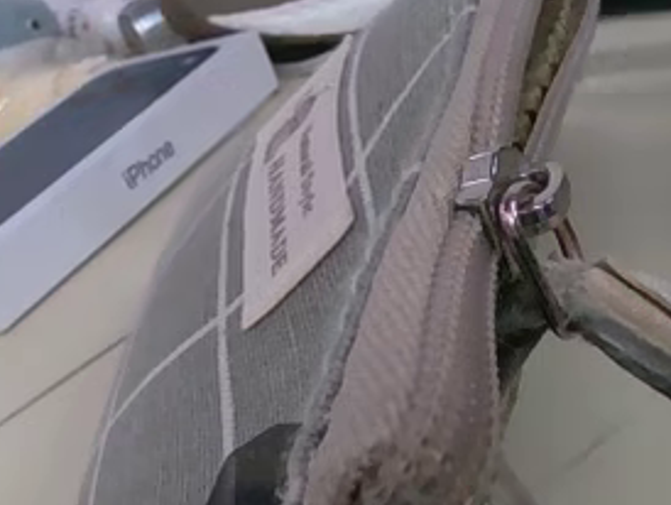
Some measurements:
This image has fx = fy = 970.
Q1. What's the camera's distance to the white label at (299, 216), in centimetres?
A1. That's 13.8 cm.

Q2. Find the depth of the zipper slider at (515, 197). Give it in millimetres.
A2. Its depth is about 80 mm.

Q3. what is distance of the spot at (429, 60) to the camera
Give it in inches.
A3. Estimated at 5.1 in.

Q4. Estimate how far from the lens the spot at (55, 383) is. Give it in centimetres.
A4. Depth: 25.8 cm.

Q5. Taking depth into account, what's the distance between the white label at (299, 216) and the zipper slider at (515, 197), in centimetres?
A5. It's about 6.1 cm.

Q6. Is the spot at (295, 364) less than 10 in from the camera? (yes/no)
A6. yes

